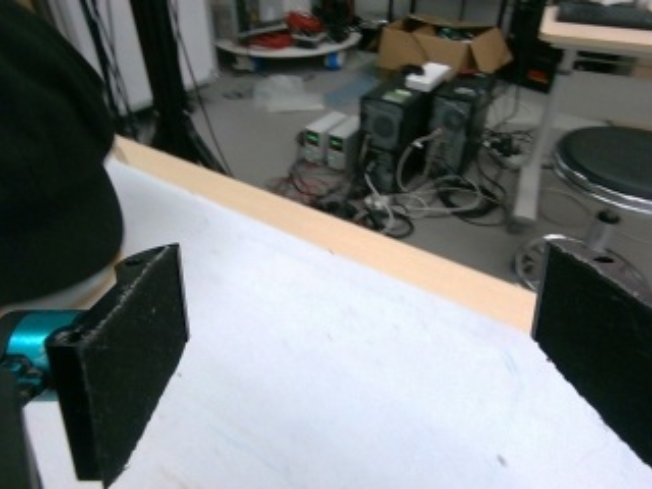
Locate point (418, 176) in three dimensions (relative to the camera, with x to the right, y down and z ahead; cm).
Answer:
(37.2, -27.5, 179.6)

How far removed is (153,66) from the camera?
1331 millimetres

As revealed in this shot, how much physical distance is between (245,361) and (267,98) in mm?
2348

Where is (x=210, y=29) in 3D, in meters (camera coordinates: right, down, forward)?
(-0.653, -1.218, 2.480)

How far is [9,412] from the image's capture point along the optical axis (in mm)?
53

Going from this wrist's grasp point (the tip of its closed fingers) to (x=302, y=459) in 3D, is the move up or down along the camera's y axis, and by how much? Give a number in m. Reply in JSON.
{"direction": "down", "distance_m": 0.135}

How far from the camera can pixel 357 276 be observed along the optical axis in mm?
424

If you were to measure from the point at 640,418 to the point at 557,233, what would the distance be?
1.67m

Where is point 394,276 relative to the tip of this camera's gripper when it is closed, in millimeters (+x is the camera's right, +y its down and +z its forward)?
(61, 25, 325)

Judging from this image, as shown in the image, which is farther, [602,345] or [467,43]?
[467,43]

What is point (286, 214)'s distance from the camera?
51.4 cm

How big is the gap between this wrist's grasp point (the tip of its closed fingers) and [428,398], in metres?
0.25

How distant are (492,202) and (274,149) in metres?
0.98

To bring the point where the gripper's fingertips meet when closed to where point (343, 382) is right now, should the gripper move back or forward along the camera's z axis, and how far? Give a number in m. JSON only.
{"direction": "forward", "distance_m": 0.222}

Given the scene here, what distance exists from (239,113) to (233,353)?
2197 millimetres

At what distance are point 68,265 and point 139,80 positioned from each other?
2.04m

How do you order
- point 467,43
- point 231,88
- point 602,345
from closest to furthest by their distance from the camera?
point 602,345
point 467,43
point 231,88

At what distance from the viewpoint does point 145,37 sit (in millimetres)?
1285

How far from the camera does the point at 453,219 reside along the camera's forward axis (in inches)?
64.80

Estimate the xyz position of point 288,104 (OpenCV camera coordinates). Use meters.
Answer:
(-0.209, -0.767, 2.431)

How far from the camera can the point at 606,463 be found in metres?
0.29

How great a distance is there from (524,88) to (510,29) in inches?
13.86

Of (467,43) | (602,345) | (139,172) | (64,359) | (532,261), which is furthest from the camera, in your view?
(467,43)

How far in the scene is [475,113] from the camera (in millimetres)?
1631

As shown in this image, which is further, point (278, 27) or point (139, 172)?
point (278, 27)

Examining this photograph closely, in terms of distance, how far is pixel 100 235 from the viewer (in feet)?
1.16

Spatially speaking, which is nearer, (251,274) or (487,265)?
(251,274)
